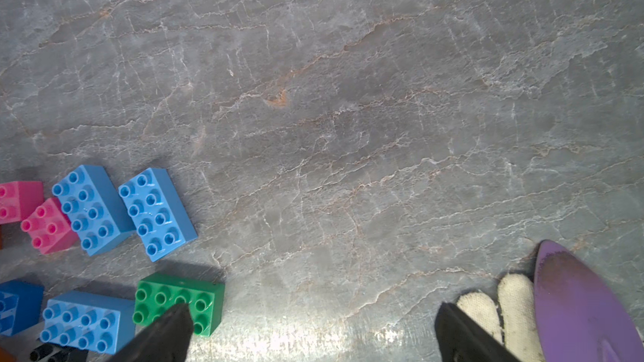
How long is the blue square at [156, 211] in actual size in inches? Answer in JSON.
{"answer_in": 2.5}
